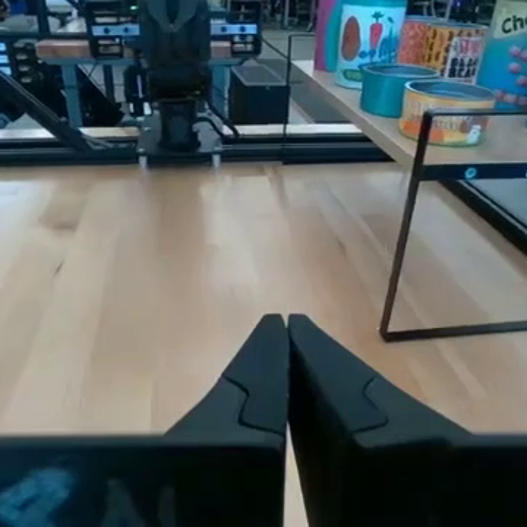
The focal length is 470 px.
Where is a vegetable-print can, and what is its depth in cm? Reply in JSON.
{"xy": [359, 31], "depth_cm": 46.2}
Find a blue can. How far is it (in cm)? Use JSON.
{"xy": [385, 78], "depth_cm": 38.4}
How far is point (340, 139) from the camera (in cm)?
75.4
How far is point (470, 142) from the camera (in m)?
0.321
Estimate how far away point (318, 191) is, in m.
0.627
